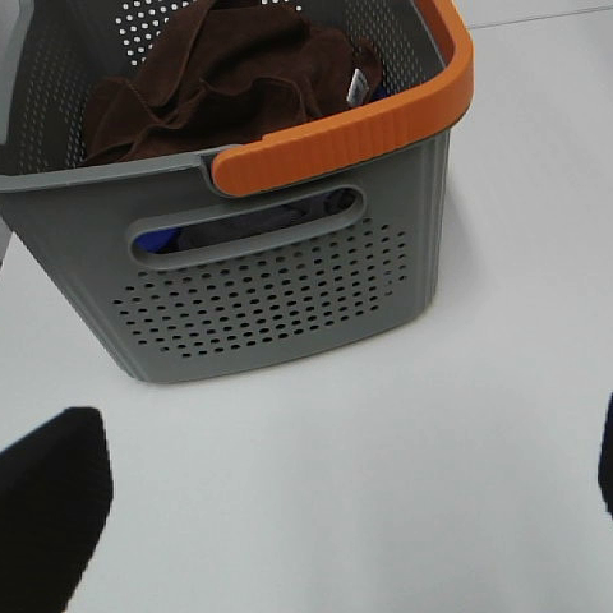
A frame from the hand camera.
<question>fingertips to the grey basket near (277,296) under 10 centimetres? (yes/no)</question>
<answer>no</answer>
